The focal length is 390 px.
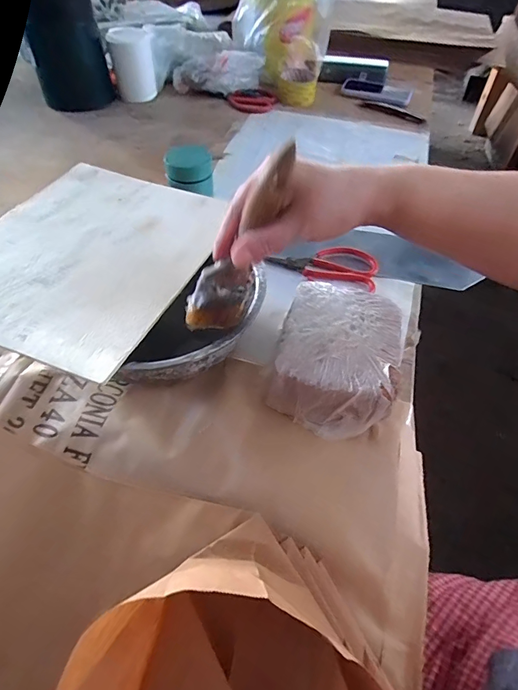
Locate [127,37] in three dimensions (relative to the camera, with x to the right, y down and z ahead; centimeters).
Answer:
(-26.7, -62.7, 80.5)

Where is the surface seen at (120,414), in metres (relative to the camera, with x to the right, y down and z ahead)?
(-0.131, 0.066, 0.373)

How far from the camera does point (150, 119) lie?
82.8 centimetres

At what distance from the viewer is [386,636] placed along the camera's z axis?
281 mm

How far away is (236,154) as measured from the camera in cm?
72.5

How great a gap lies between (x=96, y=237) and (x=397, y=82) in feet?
3.042

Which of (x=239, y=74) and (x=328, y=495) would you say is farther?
(x=239, y=74)

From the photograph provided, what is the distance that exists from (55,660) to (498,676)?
309 mm

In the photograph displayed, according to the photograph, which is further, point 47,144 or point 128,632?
point 47,144

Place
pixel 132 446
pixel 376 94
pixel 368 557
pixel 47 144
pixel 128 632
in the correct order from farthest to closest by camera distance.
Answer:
pixel 376 94 → pixel 47 144 → pixel 132 446 → pixel 368 557 → pixel 128 632

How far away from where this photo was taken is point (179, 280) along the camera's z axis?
0.393 m

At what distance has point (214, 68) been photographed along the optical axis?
86.0cm

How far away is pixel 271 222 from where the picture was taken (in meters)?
0.283

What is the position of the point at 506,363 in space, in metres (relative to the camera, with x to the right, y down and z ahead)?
(0.802, 0.061, 1.279)

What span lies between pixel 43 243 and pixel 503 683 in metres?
0.551

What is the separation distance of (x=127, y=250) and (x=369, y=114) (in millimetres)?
731

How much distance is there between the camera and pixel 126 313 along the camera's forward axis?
36.2 cm

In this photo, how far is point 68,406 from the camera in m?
0.380

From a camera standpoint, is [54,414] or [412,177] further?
[54,414]

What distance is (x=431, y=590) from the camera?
0.396m

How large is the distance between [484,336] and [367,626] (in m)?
1.213

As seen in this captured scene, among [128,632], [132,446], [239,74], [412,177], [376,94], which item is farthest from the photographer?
[376,94]

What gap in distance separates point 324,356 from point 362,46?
1.114m
